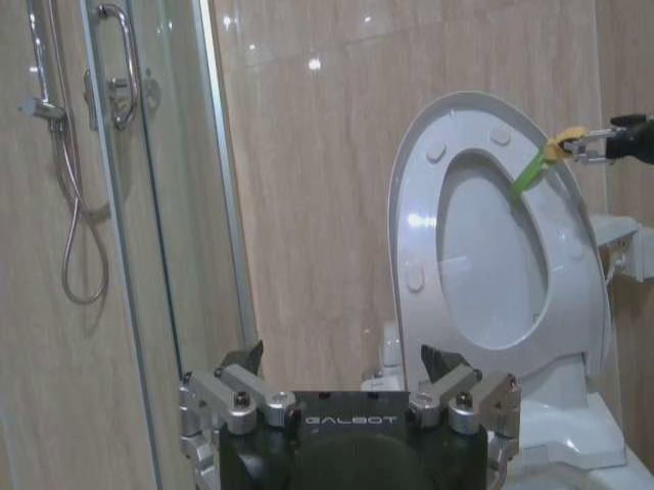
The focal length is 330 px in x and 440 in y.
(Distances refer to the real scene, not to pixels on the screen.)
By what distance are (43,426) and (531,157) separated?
154.0cm

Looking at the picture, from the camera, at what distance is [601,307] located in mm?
608

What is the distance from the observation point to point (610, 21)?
876 mm

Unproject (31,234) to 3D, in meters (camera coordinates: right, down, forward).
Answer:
(-0.976, -0.035, 1.092)

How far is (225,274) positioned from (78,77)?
2.243 feet

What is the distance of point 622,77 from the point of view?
0.859 m

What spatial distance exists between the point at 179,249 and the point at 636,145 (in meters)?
0.870

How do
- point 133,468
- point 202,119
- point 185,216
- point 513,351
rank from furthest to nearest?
point 133,468
point 202,119
point 185,216
point 513,351

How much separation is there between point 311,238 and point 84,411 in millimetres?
864

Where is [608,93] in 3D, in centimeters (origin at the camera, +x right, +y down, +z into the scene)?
(78.7, -32.5, 90.7)

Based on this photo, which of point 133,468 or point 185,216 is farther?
point 133,468

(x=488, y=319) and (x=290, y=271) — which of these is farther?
(x=290, y=271)

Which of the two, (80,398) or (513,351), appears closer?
(513,351)

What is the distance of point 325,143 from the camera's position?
99.9cm

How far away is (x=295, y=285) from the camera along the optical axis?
1033 millimetres

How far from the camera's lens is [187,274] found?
79.4cm

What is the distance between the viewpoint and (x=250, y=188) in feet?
3.372

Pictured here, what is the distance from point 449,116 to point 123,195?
0.676 meters

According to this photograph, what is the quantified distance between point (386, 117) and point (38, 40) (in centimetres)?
108.5

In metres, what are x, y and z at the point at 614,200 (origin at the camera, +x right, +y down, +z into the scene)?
(0.826, -0.103, 0.931)

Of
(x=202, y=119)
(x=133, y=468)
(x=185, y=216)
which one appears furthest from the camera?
(x=133, y=468)

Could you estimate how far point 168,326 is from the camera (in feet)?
2.253

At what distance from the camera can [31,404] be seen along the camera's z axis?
1102 millimetres
